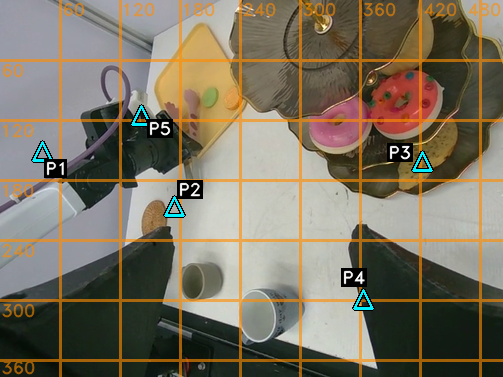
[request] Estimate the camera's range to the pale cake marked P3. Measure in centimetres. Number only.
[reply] 39.7
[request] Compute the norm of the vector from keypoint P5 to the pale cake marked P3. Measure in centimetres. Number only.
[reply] 45.5
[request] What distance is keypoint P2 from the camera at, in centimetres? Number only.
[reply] 77.2
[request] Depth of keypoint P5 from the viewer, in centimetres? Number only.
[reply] 59.9
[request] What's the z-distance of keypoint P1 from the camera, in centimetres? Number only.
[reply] 79.1
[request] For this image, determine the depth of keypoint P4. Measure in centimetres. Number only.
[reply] 12.7
